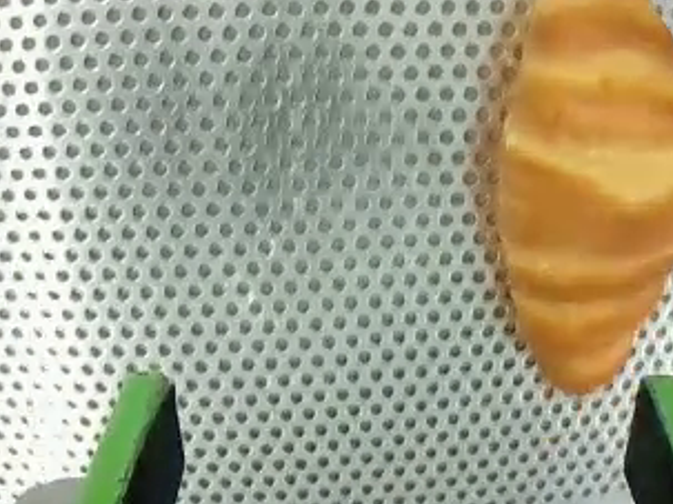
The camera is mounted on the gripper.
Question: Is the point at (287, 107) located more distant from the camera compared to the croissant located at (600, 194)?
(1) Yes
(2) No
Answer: 1

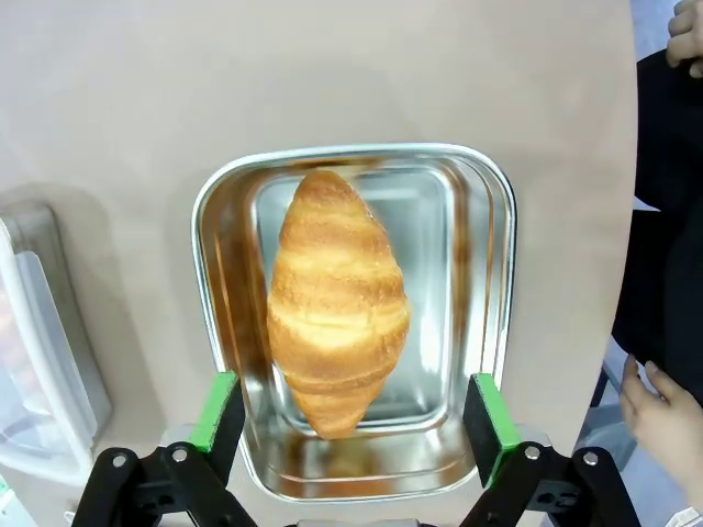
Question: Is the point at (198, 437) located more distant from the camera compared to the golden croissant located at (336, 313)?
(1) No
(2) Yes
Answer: 1

